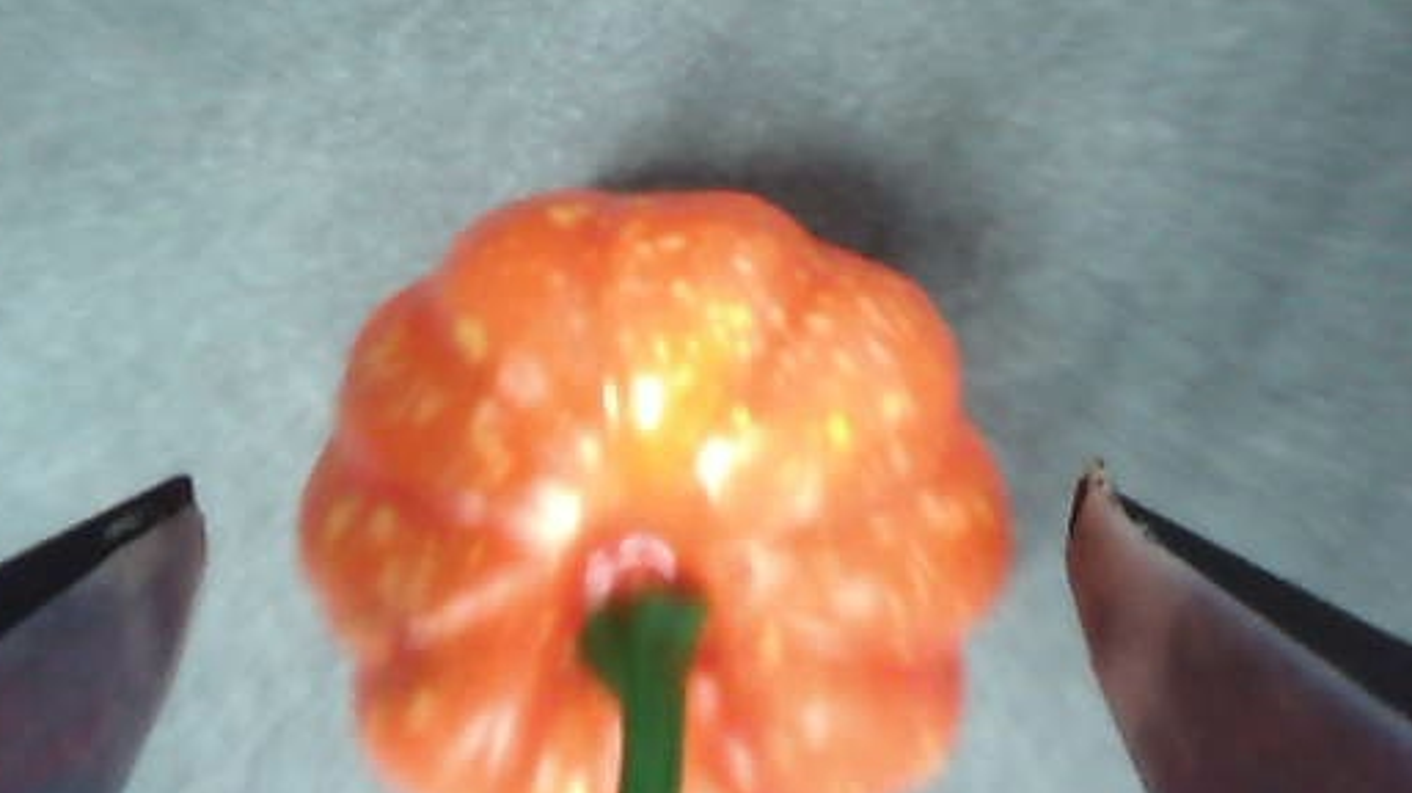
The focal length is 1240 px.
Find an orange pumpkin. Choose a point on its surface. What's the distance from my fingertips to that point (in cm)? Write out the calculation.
Where the fingertips would meet: at (640, 510), depth ~ 13.4 cm
Orange pumpkin: at (639, 392), depth ~ 12.5 cm
Forward = object depth - fingertip depth = 12.5 - 13.4 = -0.9 cm
Right of the fingertips ~ 0.0 cm
Down from the fingertips ~ -1.4 cm
Straight-line distance = sqrt(forward**2 + right**2 + down**2) = sqrt((-0.9)**2 + 0.0**2 + (-1.4)**2) = 1.7 cm
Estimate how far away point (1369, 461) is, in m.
0.18
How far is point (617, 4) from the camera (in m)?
0.18
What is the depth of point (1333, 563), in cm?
17.7
